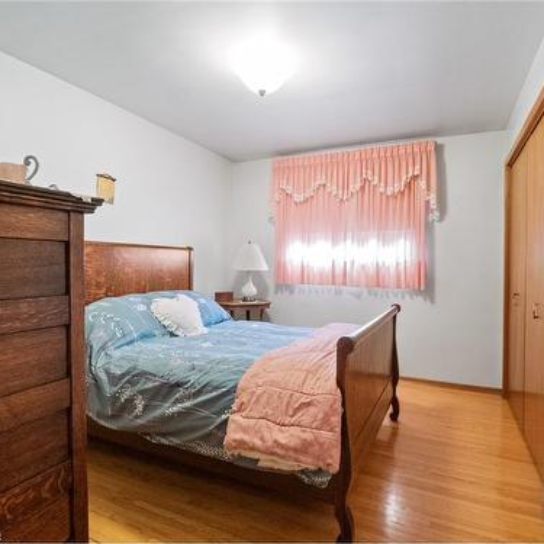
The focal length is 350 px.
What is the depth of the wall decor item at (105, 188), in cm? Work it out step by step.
Endpoints: (105, 173), (106, 203)
Actual span ≈ 16.9 cm
Apparent span = √((106 - 105)² + (203 - 173)²) = 30 px
Depth = focal length · actual span / apparent span = 350 · 16.9 / 30 = 197.2 cm
